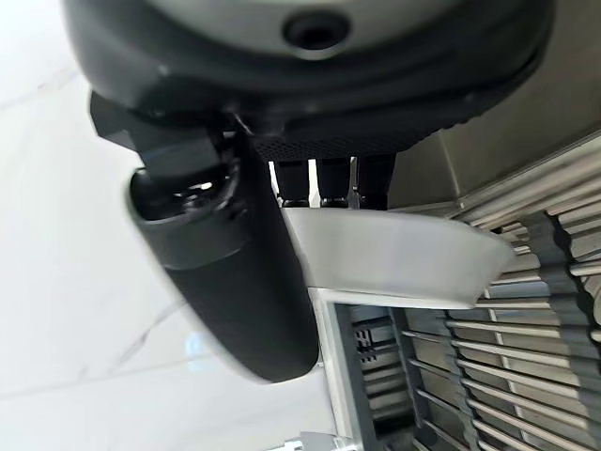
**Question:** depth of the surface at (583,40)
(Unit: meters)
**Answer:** 0.113 m

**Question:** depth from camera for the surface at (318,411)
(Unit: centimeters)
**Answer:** 45.6 cm

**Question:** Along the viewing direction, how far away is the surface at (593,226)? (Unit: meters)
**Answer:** 0.142 m

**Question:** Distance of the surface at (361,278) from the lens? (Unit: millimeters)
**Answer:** 110 mm

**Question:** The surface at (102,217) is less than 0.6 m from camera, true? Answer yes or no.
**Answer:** yes

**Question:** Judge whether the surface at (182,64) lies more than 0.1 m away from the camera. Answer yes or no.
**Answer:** no

